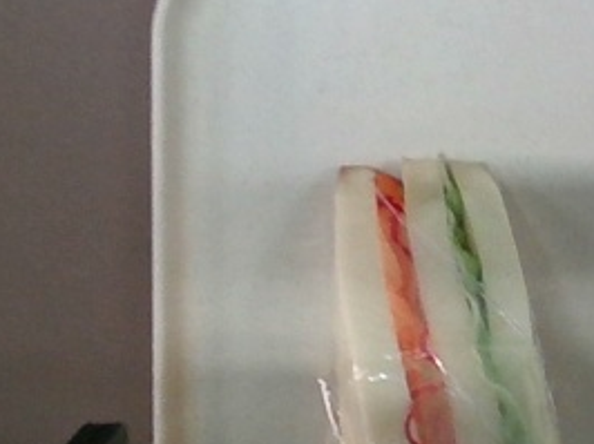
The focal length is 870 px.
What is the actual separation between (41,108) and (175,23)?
5.2 cm

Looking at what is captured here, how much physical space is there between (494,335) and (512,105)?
85 mm

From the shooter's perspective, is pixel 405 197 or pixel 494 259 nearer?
pixel 494 259

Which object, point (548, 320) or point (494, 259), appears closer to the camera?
point (494, 259)

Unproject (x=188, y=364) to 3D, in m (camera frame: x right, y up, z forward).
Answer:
(-0.032, -0.043, 0.284)

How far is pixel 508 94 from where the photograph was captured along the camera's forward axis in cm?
25.1

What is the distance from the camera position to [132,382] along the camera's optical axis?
0.292m

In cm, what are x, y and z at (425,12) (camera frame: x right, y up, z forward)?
(3.8, 6.2, 25.0)

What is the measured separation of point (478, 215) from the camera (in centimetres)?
23.0

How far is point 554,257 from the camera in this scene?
0.258m

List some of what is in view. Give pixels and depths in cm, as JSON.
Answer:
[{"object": "wrapped sandwich", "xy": [449, 413], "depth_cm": 18.3}]

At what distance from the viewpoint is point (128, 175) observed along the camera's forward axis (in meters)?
0.279

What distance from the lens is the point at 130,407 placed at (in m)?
0.294

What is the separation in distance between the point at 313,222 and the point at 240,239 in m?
0.023

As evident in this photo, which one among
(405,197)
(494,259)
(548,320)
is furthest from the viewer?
(548,320)

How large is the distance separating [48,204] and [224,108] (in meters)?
0.064

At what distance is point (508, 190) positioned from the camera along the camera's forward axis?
0.841 ft

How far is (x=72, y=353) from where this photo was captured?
294mm
